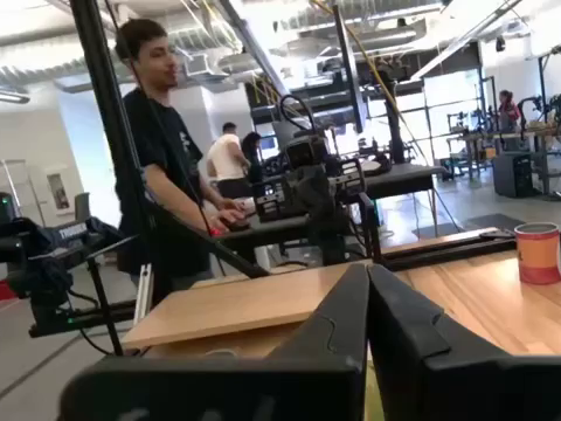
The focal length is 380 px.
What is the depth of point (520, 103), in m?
4.912
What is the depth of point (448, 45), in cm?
522.7
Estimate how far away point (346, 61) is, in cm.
112.7
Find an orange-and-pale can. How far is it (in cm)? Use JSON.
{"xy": [538, 234], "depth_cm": 59.1}
